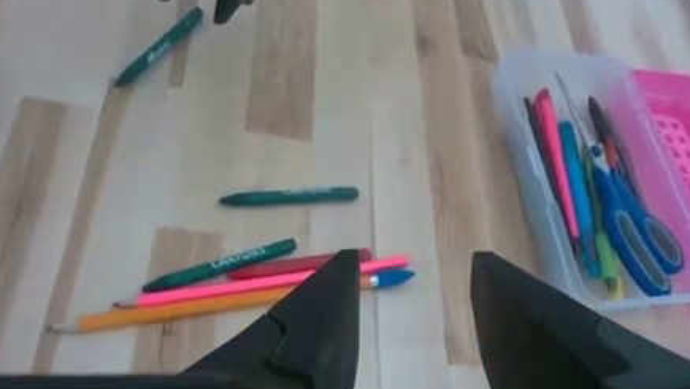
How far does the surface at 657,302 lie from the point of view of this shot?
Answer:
340 millimetres
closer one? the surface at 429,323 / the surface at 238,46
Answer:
the surface at 429,323
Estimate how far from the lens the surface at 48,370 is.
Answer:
255 millimetres
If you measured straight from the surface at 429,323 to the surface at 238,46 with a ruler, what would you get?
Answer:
236 millimetres
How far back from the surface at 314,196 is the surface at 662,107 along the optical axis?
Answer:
151 millimetres
